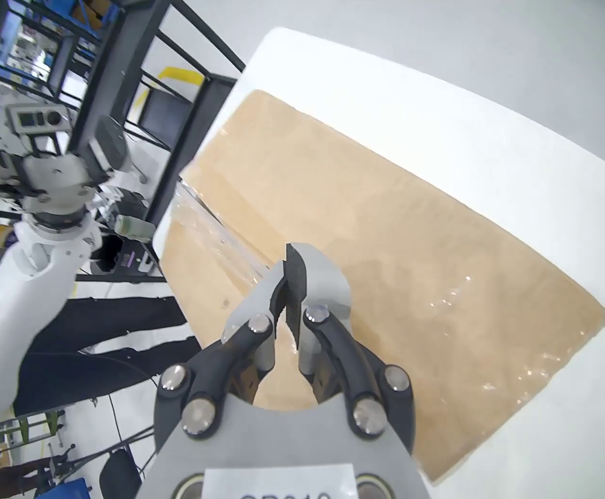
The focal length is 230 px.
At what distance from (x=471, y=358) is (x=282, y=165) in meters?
0.184

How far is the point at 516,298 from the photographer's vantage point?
119 mm

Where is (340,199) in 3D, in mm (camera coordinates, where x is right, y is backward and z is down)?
(27, -167, -35)

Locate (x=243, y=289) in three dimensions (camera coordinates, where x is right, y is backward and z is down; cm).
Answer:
(-5.5, -20.8, 3.9)

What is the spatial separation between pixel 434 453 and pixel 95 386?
3.087ft

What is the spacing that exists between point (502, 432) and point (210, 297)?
0.239 metres

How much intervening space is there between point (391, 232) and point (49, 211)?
0.370 m

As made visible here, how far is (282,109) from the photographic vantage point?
20.7cm

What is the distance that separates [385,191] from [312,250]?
8.1cm

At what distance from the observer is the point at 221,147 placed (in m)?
0.231

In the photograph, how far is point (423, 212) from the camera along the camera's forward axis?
0.471 ft

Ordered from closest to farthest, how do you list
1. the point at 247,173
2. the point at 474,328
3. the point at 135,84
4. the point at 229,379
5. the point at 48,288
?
the point at 229,379 → the point at 474,328 → the point at 247,173 → the point at 48,288 → the point at 135,84

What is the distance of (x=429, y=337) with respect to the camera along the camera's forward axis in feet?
0.429

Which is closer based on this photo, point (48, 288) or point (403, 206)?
point (403, 206)

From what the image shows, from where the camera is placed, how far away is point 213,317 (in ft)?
0.731

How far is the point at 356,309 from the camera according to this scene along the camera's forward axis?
5.98 inches

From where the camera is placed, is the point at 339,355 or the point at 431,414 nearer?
the point at 339,355

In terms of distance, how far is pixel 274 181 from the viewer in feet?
0.642

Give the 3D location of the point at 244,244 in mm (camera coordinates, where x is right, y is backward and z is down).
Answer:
(-55, -209, -2)

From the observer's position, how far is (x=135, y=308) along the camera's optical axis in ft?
2.765

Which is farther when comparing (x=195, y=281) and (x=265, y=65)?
(x=265, y=65)

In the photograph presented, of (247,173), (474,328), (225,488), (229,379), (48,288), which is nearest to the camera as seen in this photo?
(225,488)

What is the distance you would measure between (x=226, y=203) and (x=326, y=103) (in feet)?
0.924
